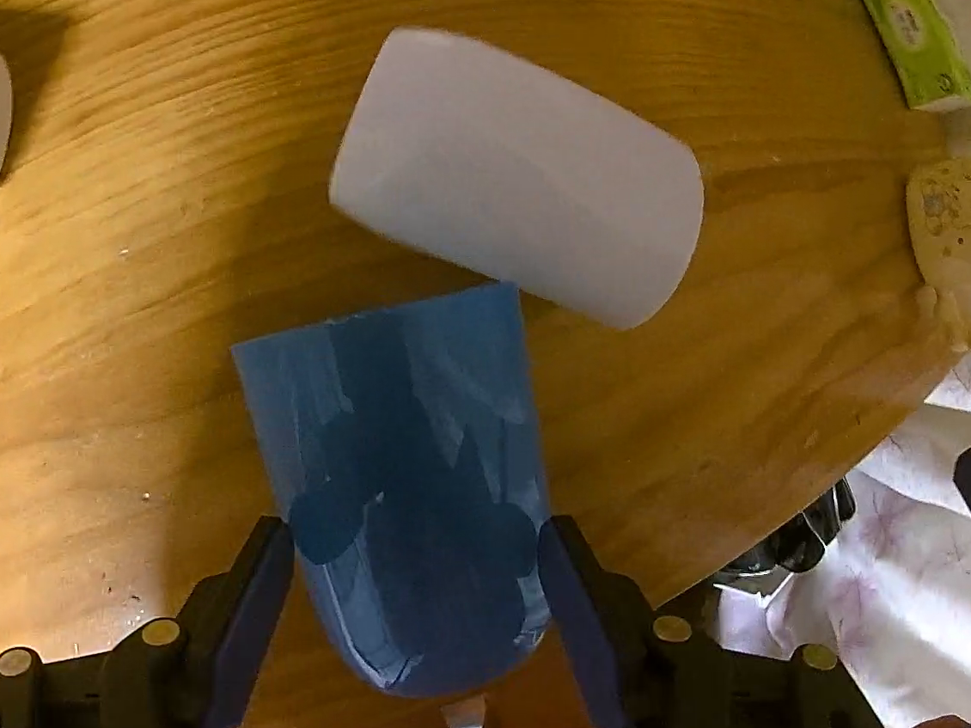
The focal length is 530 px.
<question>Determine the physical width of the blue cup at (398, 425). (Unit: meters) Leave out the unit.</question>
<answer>0.057</answer>
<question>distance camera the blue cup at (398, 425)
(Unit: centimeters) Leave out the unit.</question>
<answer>9.9</answer>
